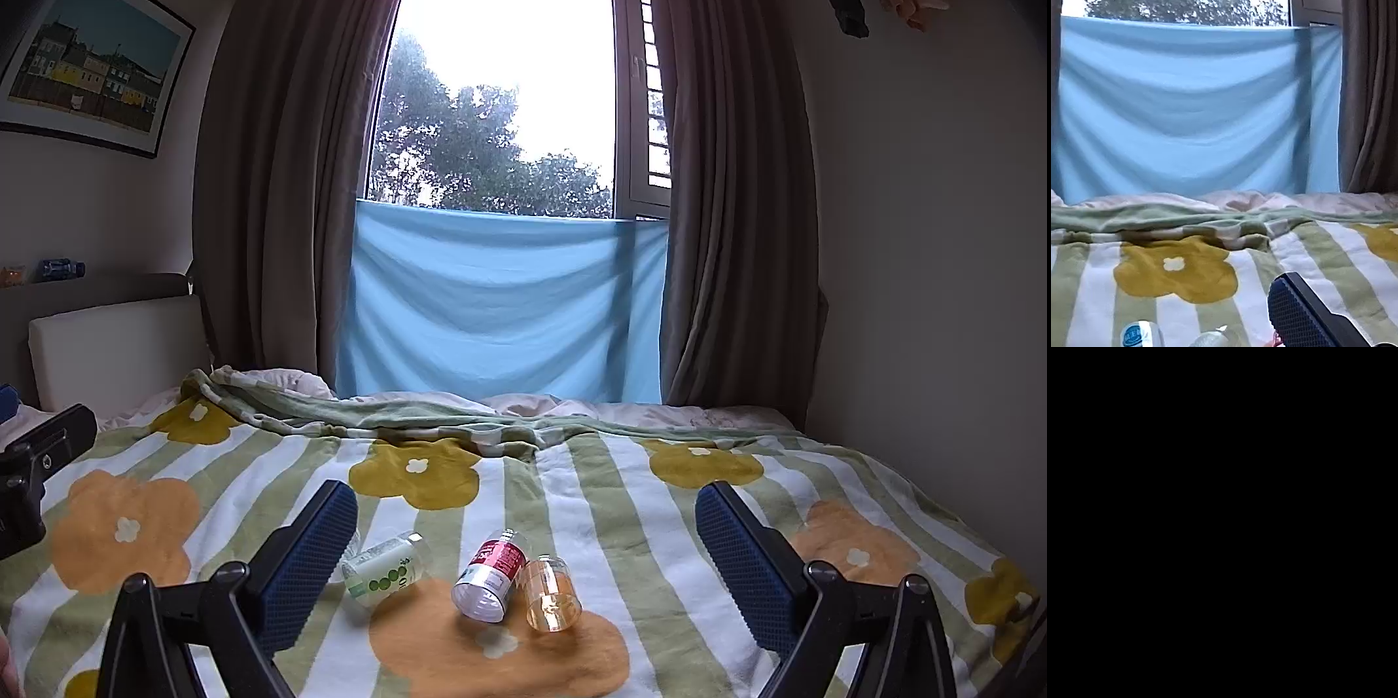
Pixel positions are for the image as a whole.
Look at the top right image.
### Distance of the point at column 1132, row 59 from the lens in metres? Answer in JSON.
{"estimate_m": 1.22}

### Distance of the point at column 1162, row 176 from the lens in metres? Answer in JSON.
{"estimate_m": 1.32}

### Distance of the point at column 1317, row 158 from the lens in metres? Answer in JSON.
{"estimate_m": 1.47}

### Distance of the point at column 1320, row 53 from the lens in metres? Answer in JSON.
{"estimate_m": 1.38}

